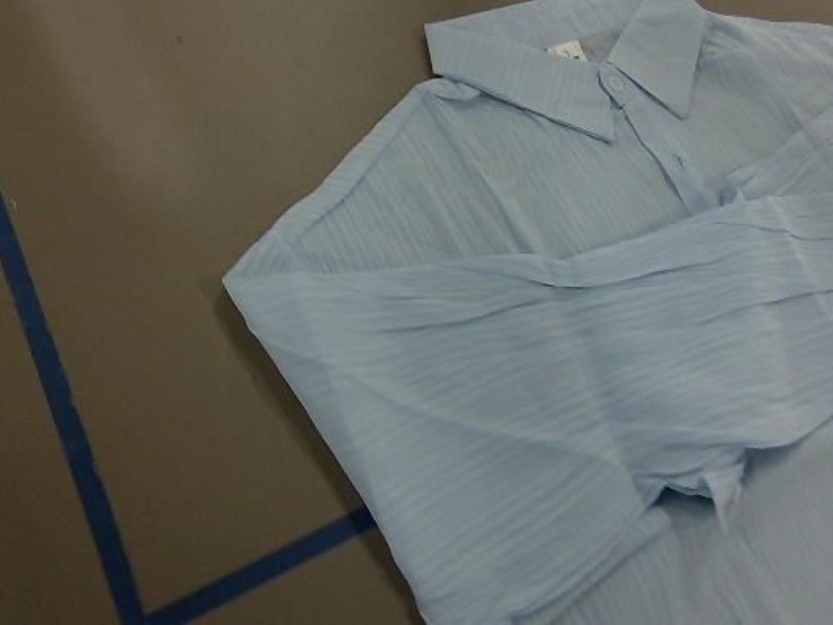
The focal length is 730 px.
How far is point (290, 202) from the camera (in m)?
0.39
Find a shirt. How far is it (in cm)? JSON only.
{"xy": [536, 315], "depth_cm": 38.7}
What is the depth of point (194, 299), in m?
0.35
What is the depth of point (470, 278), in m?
0.39
